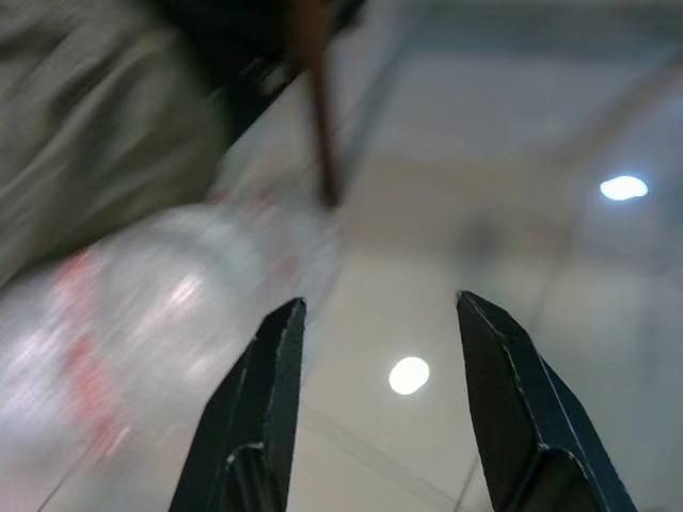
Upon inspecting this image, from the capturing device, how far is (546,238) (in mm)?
826

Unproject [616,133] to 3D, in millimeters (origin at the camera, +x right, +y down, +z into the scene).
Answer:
(582, -258, 924)

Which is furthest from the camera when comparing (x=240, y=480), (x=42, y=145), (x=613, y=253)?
(x=613, y=253)

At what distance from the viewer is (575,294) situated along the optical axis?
0.789 m

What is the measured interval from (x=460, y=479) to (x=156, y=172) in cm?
62.8

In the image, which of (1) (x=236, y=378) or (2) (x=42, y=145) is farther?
(2) (x=42, y=145)

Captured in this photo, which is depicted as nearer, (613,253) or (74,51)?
(74,51)

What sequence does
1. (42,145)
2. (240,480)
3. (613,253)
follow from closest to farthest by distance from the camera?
(240,480) → (42,145) → (613,253)

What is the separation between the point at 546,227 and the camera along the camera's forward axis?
2.738 ft

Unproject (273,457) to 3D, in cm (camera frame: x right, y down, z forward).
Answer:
(-1.2, 3.4, 7.3)

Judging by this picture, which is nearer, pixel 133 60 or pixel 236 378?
pixel 236 378

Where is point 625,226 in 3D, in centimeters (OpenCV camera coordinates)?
(54.4, -5.3, 83.4)

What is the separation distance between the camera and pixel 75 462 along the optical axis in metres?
0.636

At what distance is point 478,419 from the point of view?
0.092m

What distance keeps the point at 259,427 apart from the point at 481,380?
0.048m

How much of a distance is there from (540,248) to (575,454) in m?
0.827

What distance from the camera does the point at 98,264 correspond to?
50.6 cm

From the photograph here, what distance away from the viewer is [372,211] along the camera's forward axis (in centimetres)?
85.7

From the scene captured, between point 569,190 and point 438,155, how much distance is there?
0.889 ft

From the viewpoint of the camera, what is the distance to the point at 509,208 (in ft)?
2.796

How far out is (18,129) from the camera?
453mm

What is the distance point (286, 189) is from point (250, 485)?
805mm

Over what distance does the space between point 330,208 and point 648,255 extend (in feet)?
2.001
